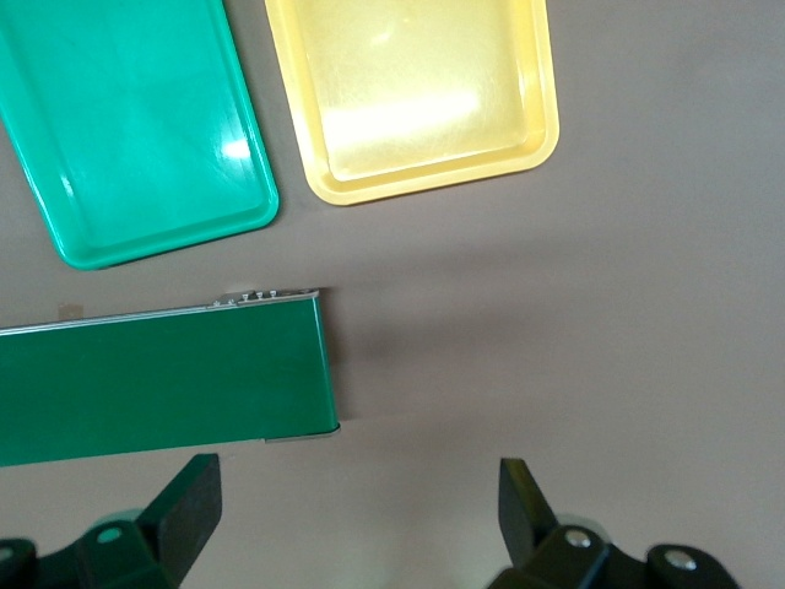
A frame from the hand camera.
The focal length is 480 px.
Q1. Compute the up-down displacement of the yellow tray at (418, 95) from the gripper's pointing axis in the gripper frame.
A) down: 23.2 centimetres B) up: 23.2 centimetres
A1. B

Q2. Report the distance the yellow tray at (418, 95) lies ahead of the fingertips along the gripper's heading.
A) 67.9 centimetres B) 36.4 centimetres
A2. B

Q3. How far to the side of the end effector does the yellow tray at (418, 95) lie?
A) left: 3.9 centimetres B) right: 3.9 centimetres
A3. B

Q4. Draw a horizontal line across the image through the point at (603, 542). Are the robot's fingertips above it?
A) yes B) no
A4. A

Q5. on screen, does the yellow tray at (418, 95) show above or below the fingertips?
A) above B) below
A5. A

